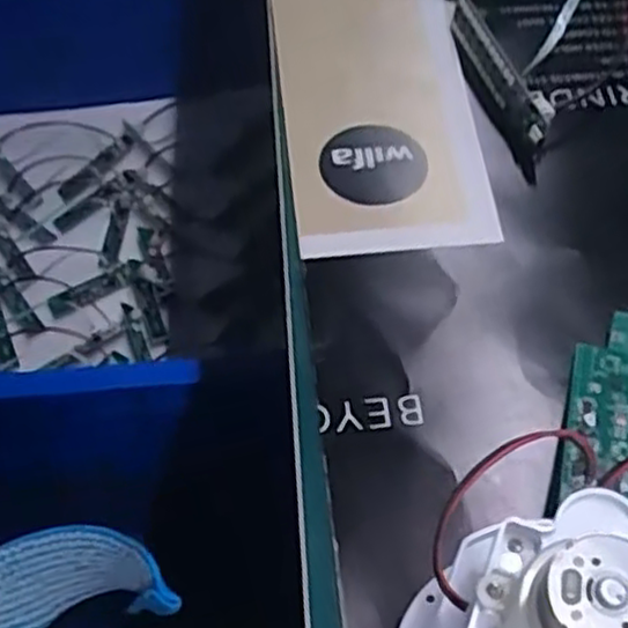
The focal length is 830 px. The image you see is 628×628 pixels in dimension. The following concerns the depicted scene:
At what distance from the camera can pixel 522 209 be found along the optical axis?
32.4 centimetres

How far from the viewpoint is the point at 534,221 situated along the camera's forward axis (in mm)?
322

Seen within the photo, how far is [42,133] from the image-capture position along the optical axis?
78.7cm

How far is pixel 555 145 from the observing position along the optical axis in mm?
346

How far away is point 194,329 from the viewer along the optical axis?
0.689m

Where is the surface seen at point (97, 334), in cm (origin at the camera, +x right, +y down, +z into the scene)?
(-17.8, 1.9, 69.2)

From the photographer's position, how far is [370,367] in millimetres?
277

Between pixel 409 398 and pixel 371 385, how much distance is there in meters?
0.013

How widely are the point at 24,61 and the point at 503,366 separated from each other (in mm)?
687

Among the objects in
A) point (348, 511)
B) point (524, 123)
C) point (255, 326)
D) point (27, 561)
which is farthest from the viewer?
point (255, 326)

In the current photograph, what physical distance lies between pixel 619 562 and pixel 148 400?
0.373 m

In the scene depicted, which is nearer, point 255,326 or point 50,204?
point 255,326

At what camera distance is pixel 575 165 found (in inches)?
13.37

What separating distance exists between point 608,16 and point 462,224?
14.4 cm

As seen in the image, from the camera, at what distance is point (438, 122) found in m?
0.366

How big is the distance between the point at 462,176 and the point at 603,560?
0.202m

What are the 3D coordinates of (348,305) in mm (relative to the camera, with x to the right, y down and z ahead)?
(12, -2, 295)

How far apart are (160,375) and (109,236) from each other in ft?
0.987

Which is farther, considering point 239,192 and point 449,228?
point 239,192

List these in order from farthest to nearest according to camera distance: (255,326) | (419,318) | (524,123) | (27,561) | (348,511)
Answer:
(255,326) > (524,123) > (419,318) > (348,511) > (27,561)

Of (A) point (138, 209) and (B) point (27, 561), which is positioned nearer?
(B) point (27, 561)

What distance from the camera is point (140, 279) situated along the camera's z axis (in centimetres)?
71.2

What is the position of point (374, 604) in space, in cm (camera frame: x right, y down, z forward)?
(1.7, 8.3, 22.9)
